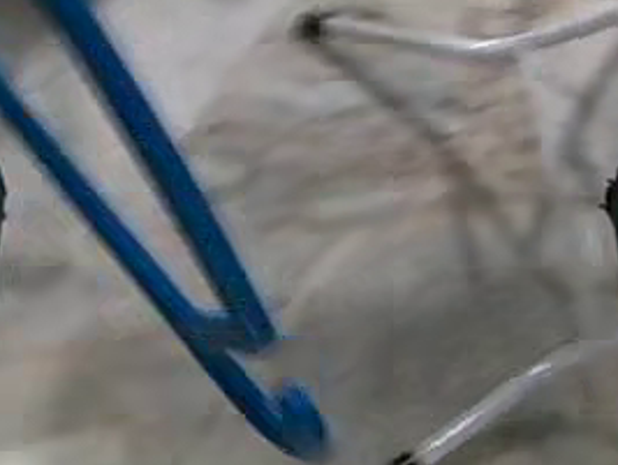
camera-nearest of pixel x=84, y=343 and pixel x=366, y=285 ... pixel x=84, y=343
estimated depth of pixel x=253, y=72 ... 100.8 cm
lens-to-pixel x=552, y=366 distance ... 97.7 cm
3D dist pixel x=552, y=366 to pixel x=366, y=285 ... 20.3 cm
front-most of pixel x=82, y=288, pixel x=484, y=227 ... pixel x=82, y=288
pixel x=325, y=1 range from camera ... 108.0 cm
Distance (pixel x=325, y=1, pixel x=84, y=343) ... 48.5 cm
